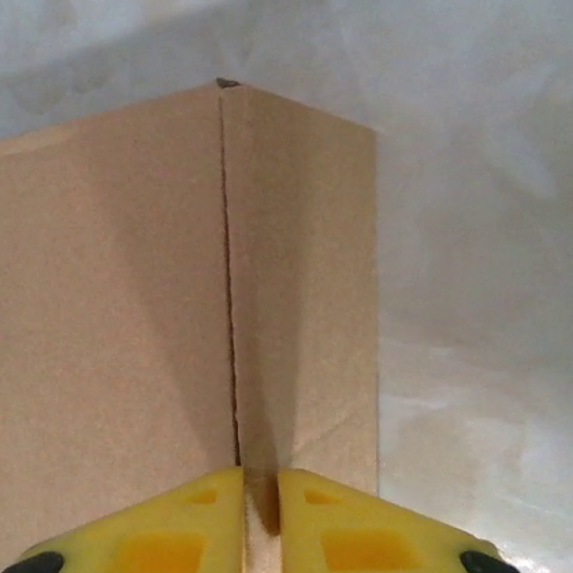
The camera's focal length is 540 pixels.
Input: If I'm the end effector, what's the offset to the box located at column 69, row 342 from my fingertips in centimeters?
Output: 4.3cm left / 1.0cm up / 3.4cm forward.
